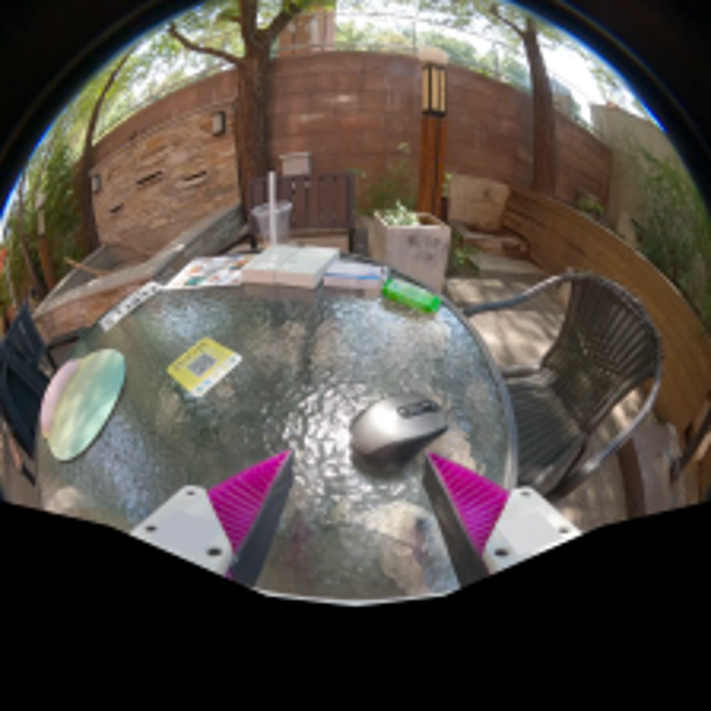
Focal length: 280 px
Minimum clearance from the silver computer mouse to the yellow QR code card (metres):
0.181
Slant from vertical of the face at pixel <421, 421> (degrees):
74
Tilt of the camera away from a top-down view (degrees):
47
